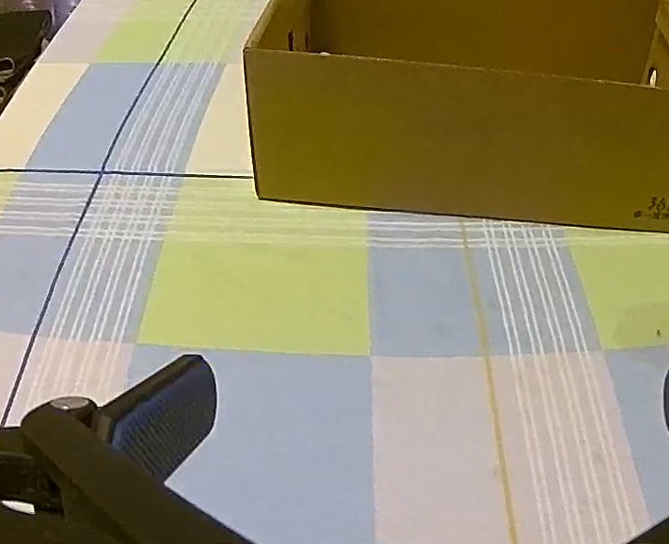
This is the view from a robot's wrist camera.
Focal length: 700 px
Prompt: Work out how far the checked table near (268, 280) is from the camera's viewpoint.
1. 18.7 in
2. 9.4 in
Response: 1

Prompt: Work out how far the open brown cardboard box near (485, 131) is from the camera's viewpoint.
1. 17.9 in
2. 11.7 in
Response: 1

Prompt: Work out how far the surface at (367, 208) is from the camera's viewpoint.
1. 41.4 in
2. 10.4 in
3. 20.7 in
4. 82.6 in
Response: 3

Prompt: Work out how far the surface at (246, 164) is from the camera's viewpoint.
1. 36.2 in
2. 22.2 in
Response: 2

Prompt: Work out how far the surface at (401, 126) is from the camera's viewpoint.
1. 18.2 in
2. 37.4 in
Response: 1

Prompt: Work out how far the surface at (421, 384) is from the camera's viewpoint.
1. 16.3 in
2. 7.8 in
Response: 1

